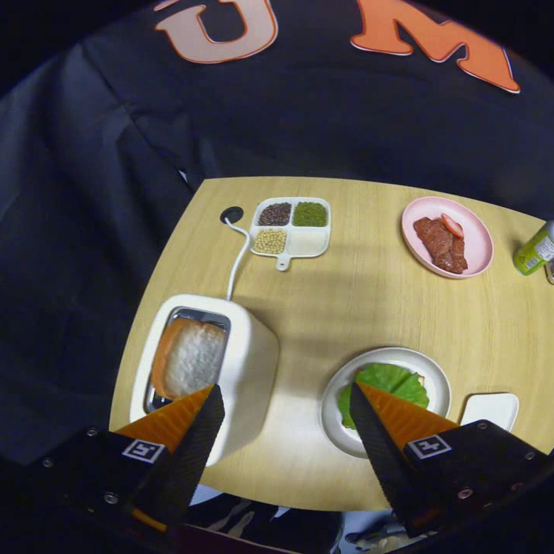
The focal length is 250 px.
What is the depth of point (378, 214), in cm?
50.8
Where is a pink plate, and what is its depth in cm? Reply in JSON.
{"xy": [428, 206], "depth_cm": 48.0}
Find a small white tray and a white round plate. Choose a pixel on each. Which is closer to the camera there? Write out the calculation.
Small white tray: at (298, 233), depth: about 49.2 cm
White round plate: at (407, 358), depth: about 34.5 cm
Comparison: 34.5 < 49.2
Closer: white round plate
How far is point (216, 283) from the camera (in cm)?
48.8
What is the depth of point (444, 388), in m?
0.303
